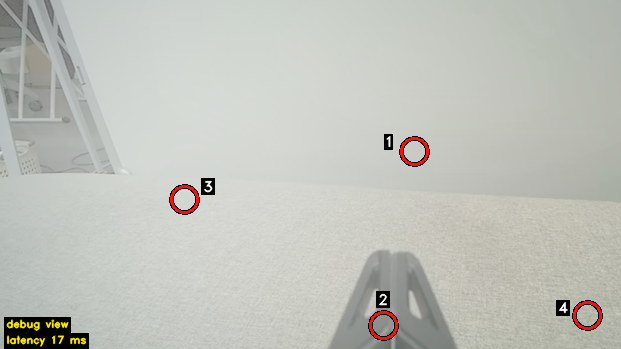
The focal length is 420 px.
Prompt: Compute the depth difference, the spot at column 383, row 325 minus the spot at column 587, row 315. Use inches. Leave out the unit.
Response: -7.2

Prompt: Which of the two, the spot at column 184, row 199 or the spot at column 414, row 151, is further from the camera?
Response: spot at column 414, row 151

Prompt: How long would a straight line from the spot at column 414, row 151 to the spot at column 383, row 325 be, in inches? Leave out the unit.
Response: 24.9

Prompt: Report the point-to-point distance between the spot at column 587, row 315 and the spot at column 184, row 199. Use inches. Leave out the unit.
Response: 16.7

